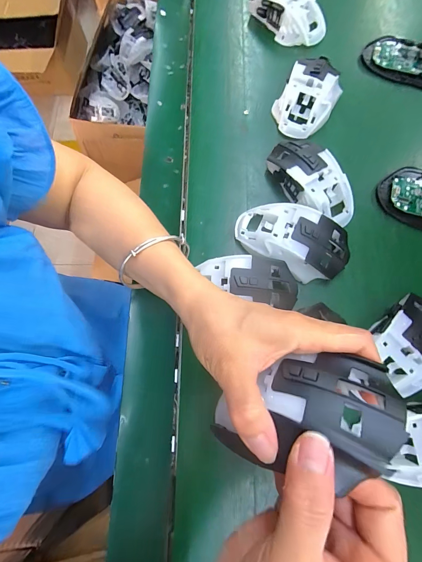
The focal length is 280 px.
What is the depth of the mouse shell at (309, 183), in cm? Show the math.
Endpoints: (266, 158), (353, 200)
Physical size ≈ 10.6 cm
Size in pixels = √((353 − 266)² + (200 − 158)²) = 97 px
Distance = focal length × physical size / size in pixels = 280 × 10.6 / 97 = 30.6 cm
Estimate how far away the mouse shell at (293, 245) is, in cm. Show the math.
Endpoints: (244, 212), (343, 269)
Physical size ≈ 11.8 cm
Size in pixels = √((343 − 244)² + (269 − 212)²) = 114 px
Distance = focal length × physical size / size in pixels = 280 × 11.8 / 114 = 29.0 cm
